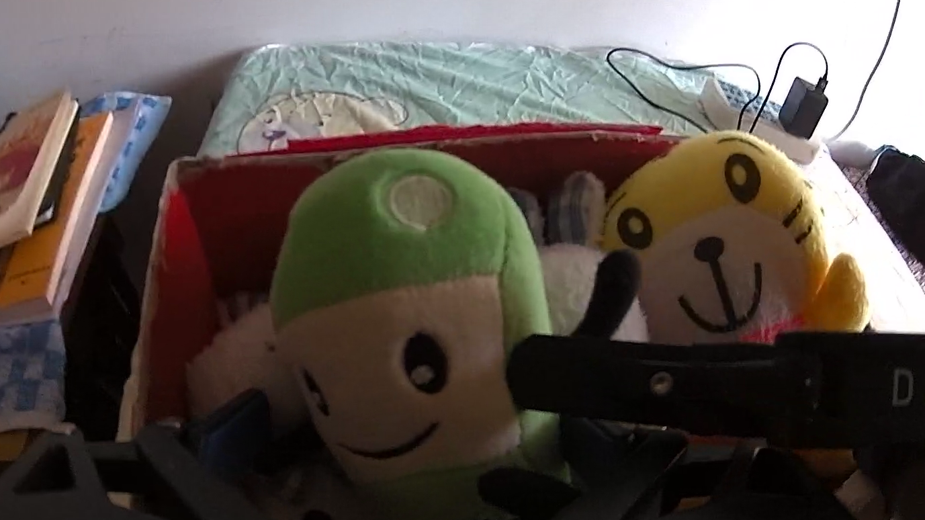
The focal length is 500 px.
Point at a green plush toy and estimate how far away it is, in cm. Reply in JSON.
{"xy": [416, 287], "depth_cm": 10.2}
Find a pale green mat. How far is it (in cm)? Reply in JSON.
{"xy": [463, 86], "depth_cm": 48.6}
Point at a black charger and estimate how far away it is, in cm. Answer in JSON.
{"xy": [803, 106], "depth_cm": 41.9}
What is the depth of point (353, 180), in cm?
11.5
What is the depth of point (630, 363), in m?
0.092
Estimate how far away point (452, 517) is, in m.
0.104
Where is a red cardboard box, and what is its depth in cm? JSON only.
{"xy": [181, 247], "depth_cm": 18.0}
